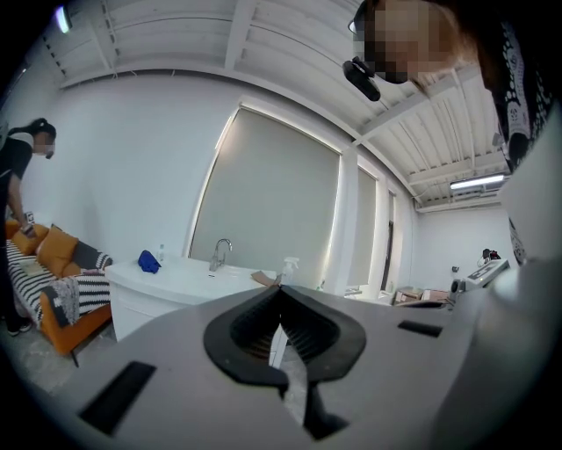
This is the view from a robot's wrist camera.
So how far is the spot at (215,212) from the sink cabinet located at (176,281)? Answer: 2.3 feet
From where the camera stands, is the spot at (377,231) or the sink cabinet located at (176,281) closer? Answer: The sink cabinet located at (176,281)
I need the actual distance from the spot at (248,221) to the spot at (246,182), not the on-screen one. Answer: 1.3 feet
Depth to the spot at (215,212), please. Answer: 3.8 feet
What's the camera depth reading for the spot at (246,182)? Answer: 4.2 feet
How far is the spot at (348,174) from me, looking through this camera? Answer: 5.6 feet
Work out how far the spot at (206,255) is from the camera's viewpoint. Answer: 3.6 feet
